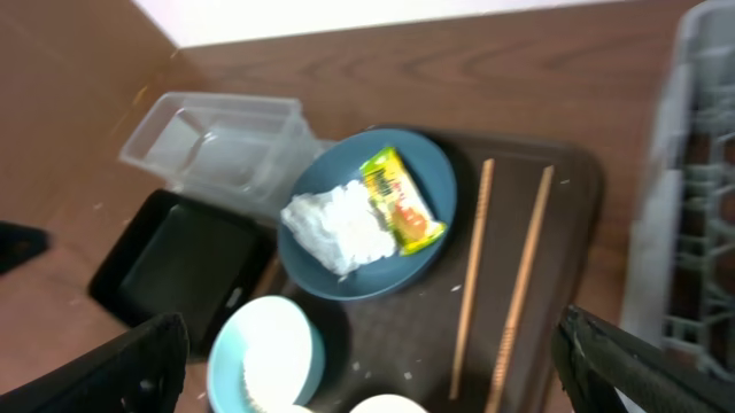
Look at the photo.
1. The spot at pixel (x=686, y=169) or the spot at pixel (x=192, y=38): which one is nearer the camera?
spot at pixel (x=686, y=169)
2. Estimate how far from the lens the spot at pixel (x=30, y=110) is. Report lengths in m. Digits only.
0.774
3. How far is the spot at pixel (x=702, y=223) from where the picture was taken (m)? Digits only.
0.288
